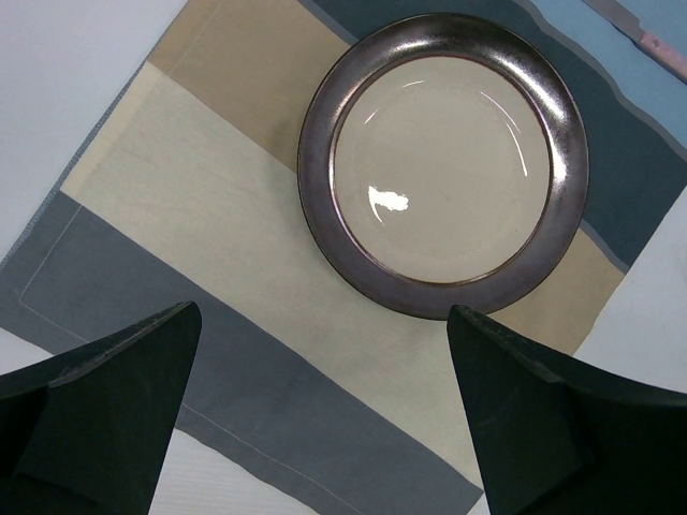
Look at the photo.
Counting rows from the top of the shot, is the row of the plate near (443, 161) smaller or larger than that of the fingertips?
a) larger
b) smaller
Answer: b
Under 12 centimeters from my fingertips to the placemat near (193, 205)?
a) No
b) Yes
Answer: a
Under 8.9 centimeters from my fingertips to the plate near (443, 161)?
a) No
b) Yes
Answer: a
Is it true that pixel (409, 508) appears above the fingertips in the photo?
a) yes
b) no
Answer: b
